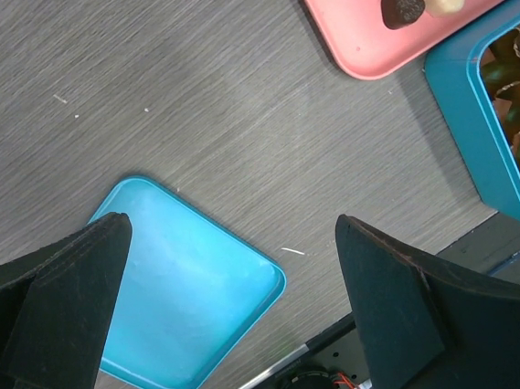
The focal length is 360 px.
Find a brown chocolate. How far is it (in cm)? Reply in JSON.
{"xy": [402, 5], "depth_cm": 27.6}
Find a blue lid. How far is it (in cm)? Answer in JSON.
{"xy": [197, 287], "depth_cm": 34.2}
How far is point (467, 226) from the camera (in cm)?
36.1
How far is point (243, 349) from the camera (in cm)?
37.1
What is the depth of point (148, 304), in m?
0.341
